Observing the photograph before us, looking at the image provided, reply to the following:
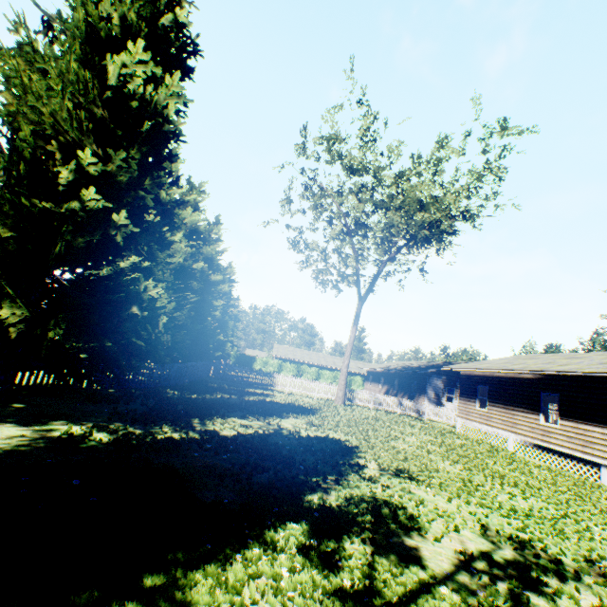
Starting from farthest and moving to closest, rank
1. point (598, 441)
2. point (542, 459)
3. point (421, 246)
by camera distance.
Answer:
point (421, 246)
point (542, 459)
point (598, 441)

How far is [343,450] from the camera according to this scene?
9.21 m

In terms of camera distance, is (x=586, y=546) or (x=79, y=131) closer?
(x=586, y=546)

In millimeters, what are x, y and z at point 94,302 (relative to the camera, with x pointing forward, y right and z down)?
(7301, -5031, -34)

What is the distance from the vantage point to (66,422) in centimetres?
671

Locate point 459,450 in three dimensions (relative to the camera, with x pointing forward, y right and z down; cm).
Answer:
(1374, 706, 663)

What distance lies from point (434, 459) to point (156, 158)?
43.7 feet

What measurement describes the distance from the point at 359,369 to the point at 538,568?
52.3 meters

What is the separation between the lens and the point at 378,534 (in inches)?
181

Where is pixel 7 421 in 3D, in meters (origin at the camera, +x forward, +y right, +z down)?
(6.04, -5.90, 2.35)

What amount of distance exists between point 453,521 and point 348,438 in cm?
559

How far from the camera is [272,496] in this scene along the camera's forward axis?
504 centimetres

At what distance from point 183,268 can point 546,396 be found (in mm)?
27819

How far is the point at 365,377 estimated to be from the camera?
5062 cm

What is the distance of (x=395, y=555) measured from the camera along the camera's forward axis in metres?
4.18

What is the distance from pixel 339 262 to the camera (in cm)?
2573

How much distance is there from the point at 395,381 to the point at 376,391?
4748mm

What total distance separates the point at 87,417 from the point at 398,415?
2361 centimetres

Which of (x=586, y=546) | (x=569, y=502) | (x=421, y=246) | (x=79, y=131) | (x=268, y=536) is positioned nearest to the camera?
(x=268, y=536)

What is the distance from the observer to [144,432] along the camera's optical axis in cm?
706

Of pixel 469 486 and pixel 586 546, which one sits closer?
pixel 586 546

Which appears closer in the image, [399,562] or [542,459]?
[399,562]

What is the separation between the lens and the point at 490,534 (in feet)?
18.1
